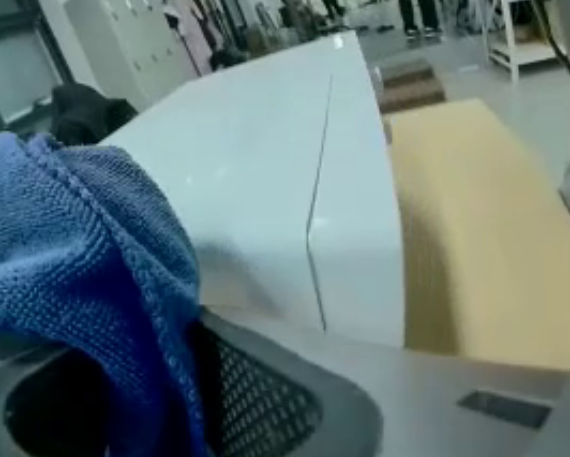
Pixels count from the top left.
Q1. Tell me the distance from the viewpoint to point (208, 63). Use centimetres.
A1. 376.6 centimetres.

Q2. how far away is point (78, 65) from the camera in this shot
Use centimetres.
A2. 221.6 centimetres.

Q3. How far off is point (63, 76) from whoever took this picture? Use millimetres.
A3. 2246 millimetres.

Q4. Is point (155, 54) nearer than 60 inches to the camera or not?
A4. No.

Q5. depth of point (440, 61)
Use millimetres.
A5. 3064 millimetres.

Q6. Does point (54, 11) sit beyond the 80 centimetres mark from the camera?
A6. Yes.

